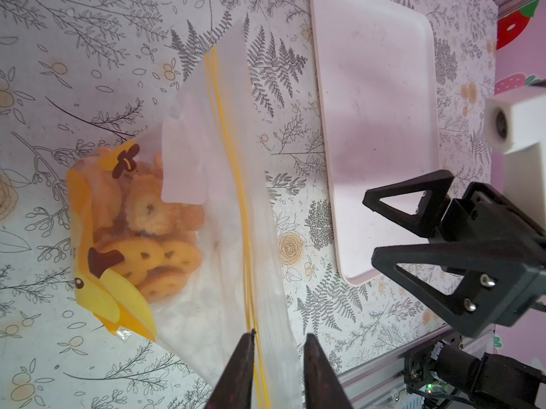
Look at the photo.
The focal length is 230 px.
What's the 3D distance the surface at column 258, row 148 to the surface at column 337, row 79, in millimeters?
154mm.
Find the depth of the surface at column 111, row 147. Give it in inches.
8in.
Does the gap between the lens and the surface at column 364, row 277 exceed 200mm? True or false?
True.
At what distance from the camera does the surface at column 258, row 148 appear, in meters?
0.26m.
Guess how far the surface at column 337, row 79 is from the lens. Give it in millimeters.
315mm.
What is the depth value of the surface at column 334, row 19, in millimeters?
311mm.
